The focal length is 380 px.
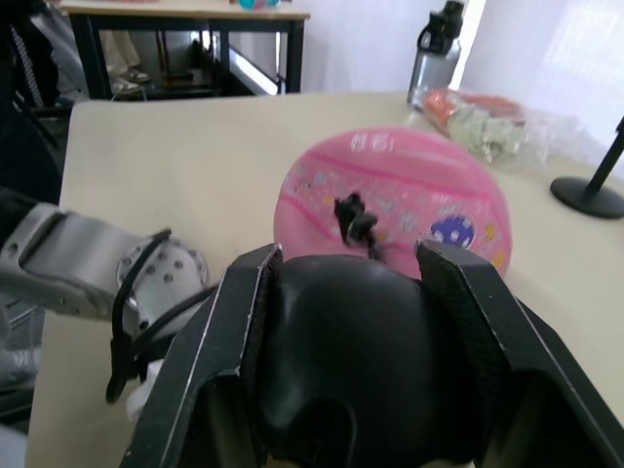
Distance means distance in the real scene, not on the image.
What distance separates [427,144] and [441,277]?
0.183 metres

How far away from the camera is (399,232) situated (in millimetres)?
222

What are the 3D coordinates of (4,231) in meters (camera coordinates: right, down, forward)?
(-0.186, 0.000, 0.225)

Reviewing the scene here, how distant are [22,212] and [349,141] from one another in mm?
221

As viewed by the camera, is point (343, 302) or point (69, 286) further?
point (69, 286)

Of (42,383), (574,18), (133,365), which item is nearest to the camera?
(133,365)

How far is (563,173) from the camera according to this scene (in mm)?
609

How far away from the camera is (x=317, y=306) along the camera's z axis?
0.071 m

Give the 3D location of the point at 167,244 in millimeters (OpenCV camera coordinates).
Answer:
(-100, 9, 260)

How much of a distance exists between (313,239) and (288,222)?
1.05 inches

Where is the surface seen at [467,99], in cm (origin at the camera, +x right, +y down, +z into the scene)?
(28.6, -24.3, 69.1)

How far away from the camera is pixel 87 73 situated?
4.089 feet

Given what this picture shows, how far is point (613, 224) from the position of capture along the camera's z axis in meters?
0.500

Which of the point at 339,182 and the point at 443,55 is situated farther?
the point at 443,55

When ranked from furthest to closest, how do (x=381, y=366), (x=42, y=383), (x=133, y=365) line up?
(x=42, y=383) → (x=133, y=365) → (x=381, y=366)

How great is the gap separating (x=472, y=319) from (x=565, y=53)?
85.3 cm

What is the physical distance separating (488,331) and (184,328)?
5.1cm

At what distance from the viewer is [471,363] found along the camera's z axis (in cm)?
6.6

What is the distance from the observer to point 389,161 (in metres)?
0.250

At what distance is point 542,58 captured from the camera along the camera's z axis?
74.1 centimetres

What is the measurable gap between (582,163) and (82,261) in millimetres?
743

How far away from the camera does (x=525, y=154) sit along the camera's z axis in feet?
1.855

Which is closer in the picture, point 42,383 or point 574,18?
point 42,383
